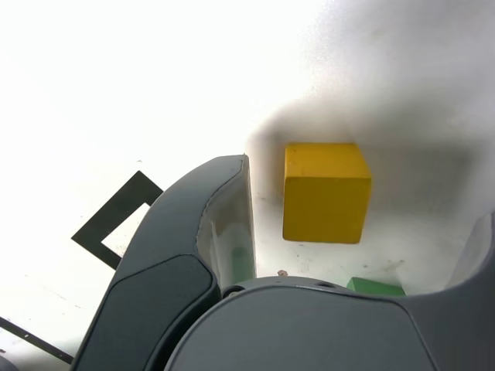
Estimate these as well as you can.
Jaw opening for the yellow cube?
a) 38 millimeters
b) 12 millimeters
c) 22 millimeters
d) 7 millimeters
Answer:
a) 38 millimeters
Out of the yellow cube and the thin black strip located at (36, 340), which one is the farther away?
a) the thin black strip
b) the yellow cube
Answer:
a) the thin black strip
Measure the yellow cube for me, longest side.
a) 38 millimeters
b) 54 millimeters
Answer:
b) 54 millimeters
